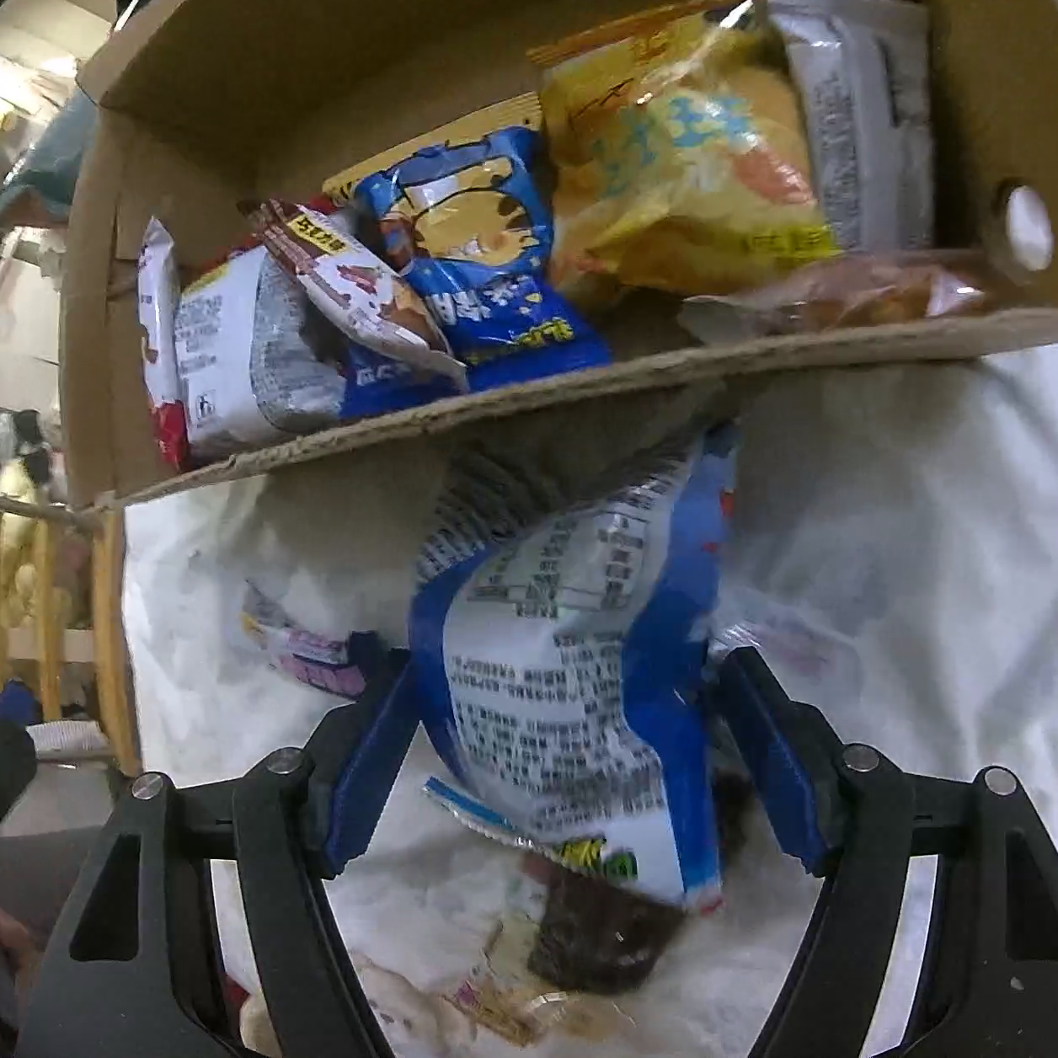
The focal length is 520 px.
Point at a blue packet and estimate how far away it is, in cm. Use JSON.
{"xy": [558, 645], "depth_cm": 8.2}
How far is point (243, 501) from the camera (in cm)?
20.0
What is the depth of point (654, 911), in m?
0.11
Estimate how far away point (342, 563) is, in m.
0.17
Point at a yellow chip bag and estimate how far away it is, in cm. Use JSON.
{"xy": [675, 124], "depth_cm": 8.2}
